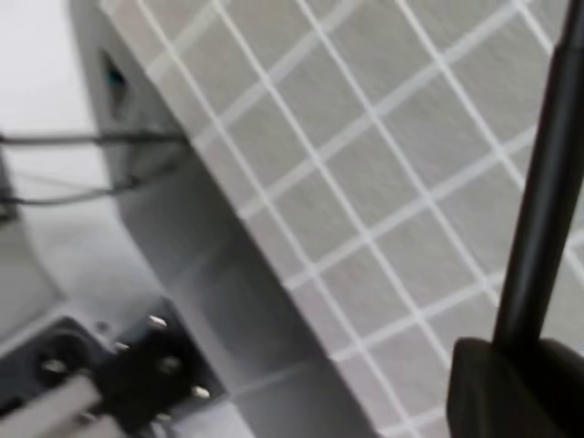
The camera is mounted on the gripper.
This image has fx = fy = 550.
### Work out how far the spot at pixel <411, 287> is from the camera's viewpoint. Use a full sentence.
The camera is separated from the spot at pixel <411, 287> by 28.7 centimeters.

### Work out how far the spot at pixel <368, 115> is from the camera's viewpoint. Use a full sentence.
The camera is separated from the spot at pixel <368, 115> by 27.5 centimeters.

### Work out how far the spot at pixel <112, 284> is from the camera's viewpoint. Use a full sentence.
The camera is separated from the spot at pixel <112, 284> by 53.2 centimeters.

### Work out how far the spot at pixel <527, 131> is from the camera's viewpoint. Use a full sentence.
The camera is separated from the spot at pixel <527, 131> by 24.1 centimeters.

### Work out how far the spot at pixel <345, 271> is from the camera's viewpoint. Use a full sentence.
The camera is separated from the spot at pixel <345, 271> by 30.4 centimeters.

